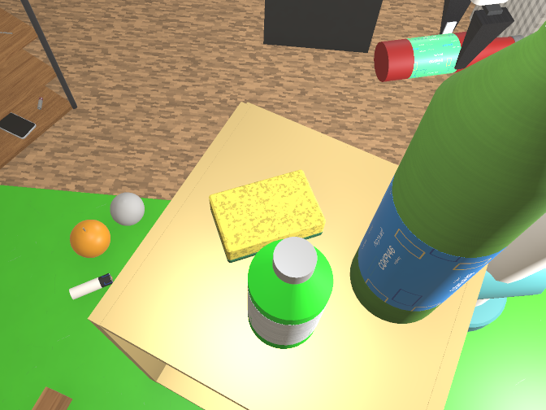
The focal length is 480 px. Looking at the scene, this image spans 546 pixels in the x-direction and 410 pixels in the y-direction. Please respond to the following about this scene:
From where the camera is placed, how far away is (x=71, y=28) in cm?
203.5

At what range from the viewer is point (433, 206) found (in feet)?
0.923

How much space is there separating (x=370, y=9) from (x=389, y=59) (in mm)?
1264

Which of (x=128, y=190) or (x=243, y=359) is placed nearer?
(x=243, y=359)

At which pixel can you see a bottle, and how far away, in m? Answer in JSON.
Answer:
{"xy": [427, 55], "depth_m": 0.726}

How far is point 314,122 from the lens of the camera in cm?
184.8

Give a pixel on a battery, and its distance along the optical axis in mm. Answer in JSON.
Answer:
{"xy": [91, 285], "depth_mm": 756}

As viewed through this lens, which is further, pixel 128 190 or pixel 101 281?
pixel 128 190

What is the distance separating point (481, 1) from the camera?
0.637 metres

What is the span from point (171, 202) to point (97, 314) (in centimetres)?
12.9

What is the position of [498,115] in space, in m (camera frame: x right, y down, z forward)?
(0.106, -0.042, 0.228)

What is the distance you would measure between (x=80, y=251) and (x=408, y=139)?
1.383 metres

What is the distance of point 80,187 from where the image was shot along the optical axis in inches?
65.46

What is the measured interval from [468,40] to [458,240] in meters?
0.491

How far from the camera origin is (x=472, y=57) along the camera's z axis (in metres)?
0.720

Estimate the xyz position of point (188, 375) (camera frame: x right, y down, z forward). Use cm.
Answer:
(-7.3, 14.7, 41.3)

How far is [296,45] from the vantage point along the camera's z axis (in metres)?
2.026

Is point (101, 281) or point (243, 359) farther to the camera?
point (101, 281)

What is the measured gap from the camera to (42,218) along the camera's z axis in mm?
828

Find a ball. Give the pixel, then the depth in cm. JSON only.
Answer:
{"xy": [127, 209], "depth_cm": 78.6}
